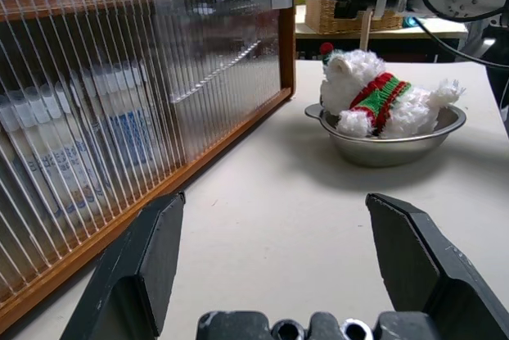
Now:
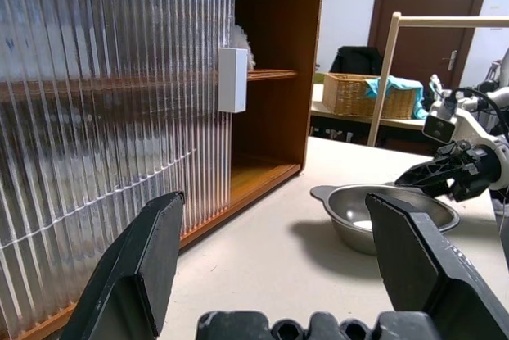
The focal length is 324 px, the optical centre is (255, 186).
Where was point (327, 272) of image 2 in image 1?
[332, 189]
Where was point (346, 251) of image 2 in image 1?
[349, 167]
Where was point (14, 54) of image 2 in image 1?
out of view
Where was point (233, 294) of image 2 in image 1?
[238, 224]
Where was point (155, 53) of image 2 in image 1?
out of view
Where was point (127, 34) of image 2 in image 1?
out of view
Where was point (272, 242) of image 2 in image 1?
[272, 169]
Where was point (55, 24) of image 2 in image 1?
out of view
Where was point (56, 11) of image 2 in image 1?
out of view
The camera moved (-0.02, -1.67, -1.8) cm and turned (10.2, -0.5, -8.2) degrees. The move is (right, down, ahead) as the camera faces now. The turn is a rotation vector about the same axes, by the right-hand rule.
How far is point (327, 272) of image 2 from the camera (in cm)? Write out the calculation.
In image 1: (332, 189)
Lens distortion: small
Without the rotation = (332, 189) rotated by (-10.2, 0.5, 8.2) degrees = (331, 259)
Disparity in y = 259 - 272 = -13 px
Pixels from centre = 259 - 186 = 73 px
Depth = (focal length * move down - pixels from centre * move ahead) / disparity = (324 * (-1.67) - 73 * (-1.8)) / (-13) = (-541.08 - (-131.4)) / (-13) = -409.68 / (-13) = 31.5 cm
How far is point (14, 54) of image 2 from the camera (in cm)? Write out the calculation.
In image 1: out of view, so can't triangulate
Depth by eye ≈ 16.7 cm
